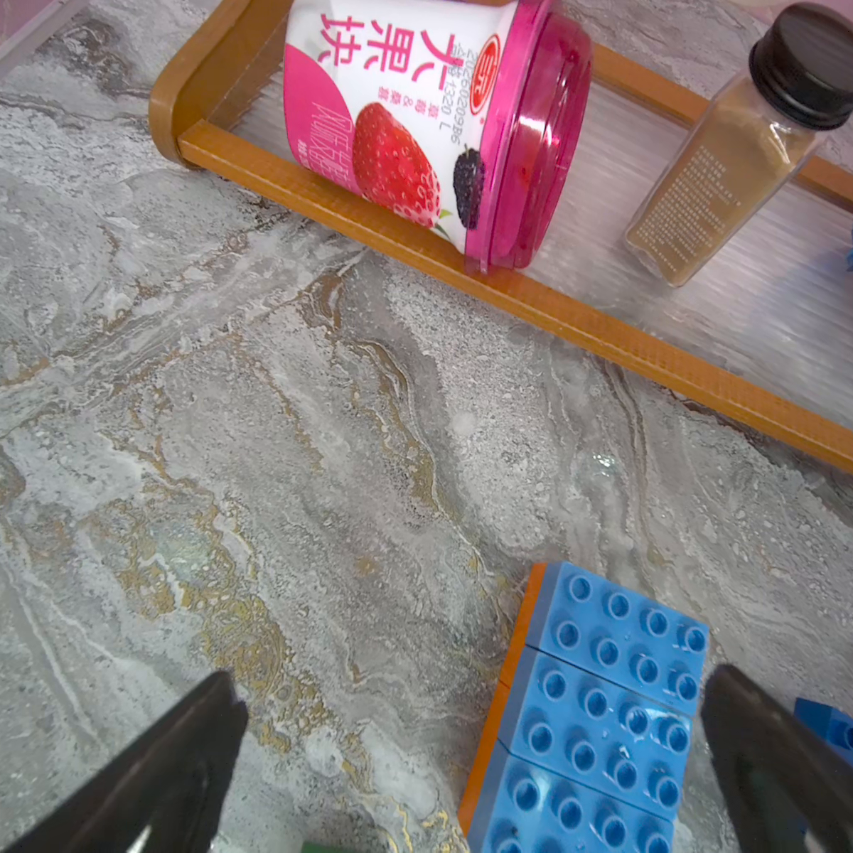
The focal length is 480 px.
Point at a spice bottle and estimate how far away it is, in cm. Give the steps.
Pixel: (800, 90)
Edge pixels: (707, 111), (789, 177)
Size in pixels = √((789 − 707)² + (177 − 111)²) = 105 px
Physical size ≈ 4.0 cm
Distance from the camera = focal length × physical size ÷ size in pixels = 480 × 4.0 ÷ 105 = 18.3 cm
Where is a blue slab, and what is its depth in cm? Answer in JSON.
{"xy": [539, 812], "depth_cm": 15.5}
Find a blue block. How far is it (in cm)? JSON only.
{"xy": [601, 626], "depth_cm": 17.8}
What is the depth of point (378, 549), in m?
0.208
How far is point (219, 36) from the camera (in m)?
0.219
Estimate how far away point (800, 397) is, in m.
0.272
